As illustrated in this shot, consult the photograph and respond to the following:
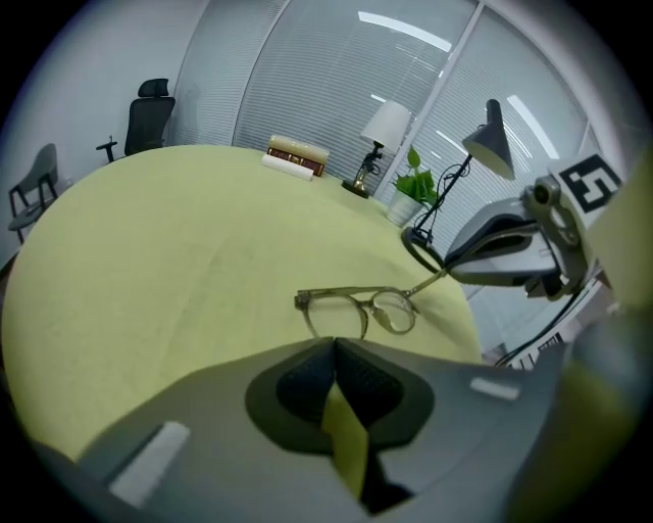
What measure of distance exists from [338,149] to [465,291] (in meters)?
1.415

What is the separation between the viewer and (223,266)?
12.5 cm

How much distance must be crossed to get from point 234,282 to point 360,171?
2.061 ft

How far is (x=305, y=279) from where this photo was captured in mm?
154

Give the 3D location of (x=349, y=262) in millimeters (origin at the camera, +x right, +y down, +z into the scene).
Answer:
(28, 2, 208)

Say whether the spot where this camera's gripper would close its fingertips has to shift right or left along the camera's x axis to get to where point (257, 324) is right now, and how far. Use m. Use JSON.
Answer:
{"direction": "left", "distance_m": 0.061}

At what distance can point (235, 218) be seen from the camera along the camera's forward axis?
180 millimetres

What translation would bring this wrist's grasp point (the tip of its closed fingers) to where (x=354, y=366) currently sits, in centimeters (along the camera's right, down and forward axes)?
(0.7, 0.7, -3.2)

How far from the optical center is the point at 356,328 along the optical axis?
13.5 centimetres

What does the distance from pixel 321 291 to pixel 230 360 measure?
3.75 inches

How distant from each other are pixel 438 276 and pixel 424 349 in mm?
85

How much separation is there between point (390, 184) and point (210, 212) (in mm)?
886

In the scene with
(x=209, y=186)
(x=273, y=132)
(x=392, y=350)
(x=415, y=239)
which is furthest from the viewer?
(x=273, y=132)

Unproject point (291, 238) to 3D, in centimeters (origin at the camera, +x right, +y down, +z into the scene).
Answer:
(-4.9, -2.9, 19.5)

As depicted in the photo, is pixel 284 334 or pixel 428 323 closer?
pixel 284 334

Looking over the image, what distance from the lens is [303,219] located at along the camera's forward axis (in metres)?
0.247

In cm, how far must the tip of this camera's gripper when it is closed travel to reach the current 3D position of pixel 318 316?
2.6

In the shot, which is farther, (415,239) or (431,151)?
(431,151)

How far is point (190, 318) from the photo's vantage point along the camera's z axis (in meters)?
0.083

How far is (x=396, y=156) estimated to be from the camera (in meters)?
0.694

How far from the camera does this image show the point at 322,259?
0.617ft

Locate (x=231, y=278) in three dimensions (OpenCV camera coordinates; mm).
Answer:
(-85, 15, 120)

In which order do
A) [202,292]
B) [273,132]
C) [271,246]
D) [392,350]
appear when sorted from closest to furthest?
1. [392,350]
2. [202,292]
3. [271,246]
4. [273,132]

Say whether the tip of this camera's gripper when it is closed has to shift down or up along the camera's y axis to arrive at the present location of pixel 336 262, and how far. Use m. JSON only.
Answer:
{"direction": "up", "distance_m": 0.052}

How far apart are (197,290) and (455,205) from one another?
1.117m

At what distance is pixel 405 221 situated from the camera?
0.467 meters

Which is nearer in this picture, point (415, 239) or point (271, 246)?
point (271, 246)
